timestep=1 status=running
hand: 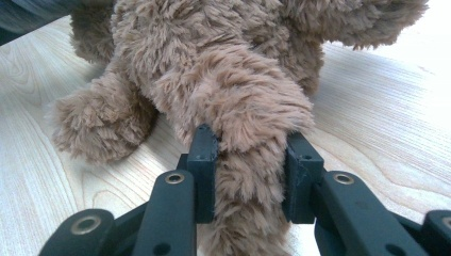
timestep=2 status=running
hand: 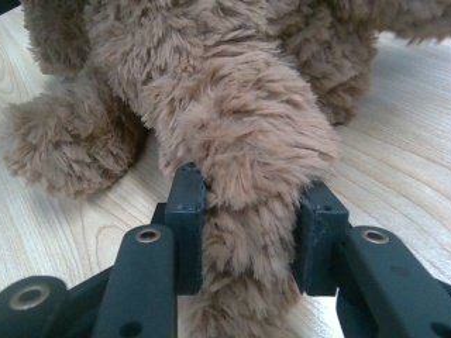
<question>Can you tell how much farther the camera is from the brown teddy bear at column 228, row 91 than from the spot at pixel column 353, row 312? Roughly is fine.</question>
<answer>1 inch</answer>
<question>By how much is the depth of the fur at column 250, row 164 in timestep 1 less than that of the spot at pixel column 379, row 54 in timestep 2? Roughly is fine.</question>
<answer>5 inches</answer>
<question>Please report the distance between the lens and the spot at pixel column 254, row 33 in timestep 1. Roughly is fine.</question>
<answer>5 inches</answer>
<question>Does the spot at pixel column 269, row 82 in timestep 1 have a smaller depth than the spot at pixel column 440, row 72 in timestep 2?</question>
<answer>yes</answer>
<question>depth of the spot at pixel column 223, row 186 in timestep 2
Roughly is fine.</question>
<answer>3 inches</answer>
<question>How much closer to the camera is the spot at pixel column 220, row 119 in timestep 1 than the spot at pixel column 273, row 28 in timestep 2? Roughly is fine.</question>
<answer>1 inch</answer>
